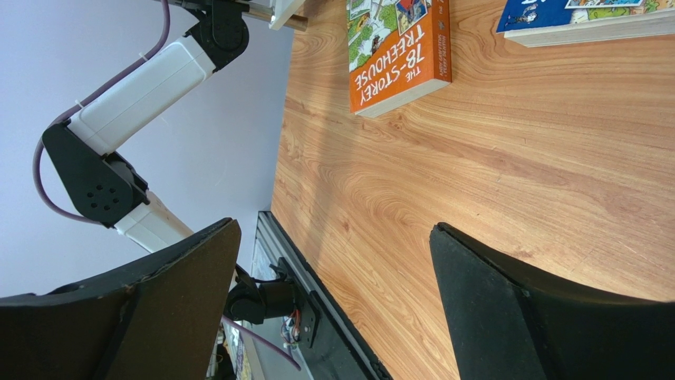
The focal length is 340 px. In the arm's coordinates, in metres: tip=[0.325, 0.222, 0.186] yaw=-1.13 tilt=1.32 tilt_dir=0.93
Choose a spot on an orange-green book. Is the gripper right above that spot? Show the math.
Orange-green book: pixel (397, 28)
Spot straight below the gripper: (557, 230)
Error right in the picture ≈ -0.119 m
Error up in the picture ≈ 0.210 m
Picture right, in the arm's axes = (cos(yaw), sin(yaw)) = (cos(-1.13), sin(-1.13)) = (0.427, -0.904)
Picture up, in the arm's axes = (-sin(yaw), cos(yaw)) = (0.904, 0.427)
Move = error right × picture right + error up × picture up = -0.119 × (0.427, -0.904) + 0.210 × (0.904, 0.427) = (0.139, 0.197) m
New position = tip + move = (0.325, 0.222) + (0.139, 0.197) = (0.464, 0.419) m
Length of the move = √(0.139² + 0.197²) = 0.241 m
Lined up (within 0.02 m)? 0.241 ≥ 0.02, so no
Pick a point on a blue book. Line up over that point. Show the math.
Blue book: pixel (519, 16)
Spot straight below the gripper: (557, 230)
Error right in the picture ≈ 0.012 m (measured in the arm's xy plane; from this camera angle, the point appears left of the landing spot)
Error up in the picture ≈ 0.139 m
Picture right, in the arm's axes = (cos(yaw), sin(yaw)) = (cos(-1.13), sin(-1.13)) = (0.427, -0.904)
Picture up, in the arm's axes = (-sin(yaw), cos(yaw)) = (0.904, 0.427)
Move = error right × picture right + error up × picture up = 0.012 × (0.427, -0.904) + 0.139 × (0.904, 0.427) = (0.131, 0.049) m
New position = tip + move = (0.325, 0.222) + (0.131, 0.049) = (0.456, 0.271) m
Length of the move = √(0.131² + 0.049²) = 0.140 m
Already lined up (within 0.02 m)? 0.140 ≥ 0.02, so no
